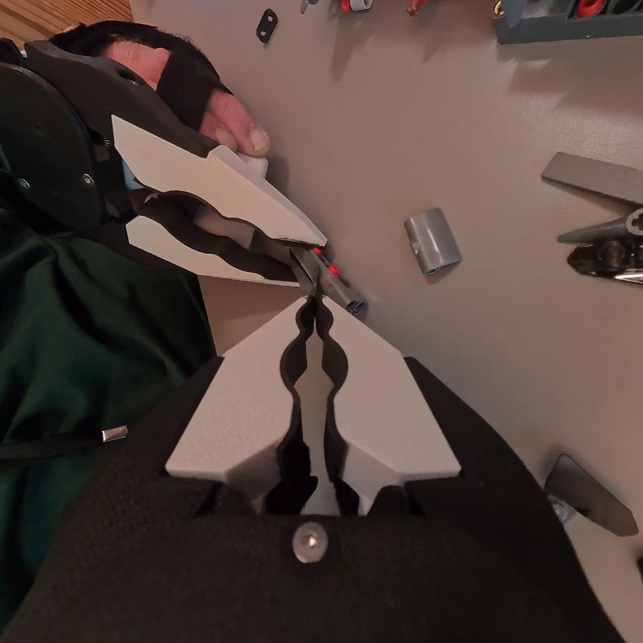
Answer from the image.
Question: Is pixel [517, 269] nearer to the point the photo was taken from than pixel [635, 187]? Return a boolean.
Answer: false

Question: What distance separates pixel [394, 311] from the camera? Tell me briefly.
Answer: Roughly 0.145 m from the viewpoint.

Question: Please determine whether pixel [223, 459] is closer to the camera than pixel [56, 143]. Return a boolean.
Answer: true

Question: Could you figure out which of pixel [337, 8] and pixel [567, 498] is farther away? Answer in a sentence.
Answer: Pixel [337, 8] lies farther out.

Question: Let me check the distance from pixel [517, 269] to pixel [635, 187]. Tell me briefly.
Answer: Estimated: 0.035 m.

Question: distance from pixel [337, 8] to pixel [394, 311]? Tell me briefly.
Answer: 0.157 m or so.

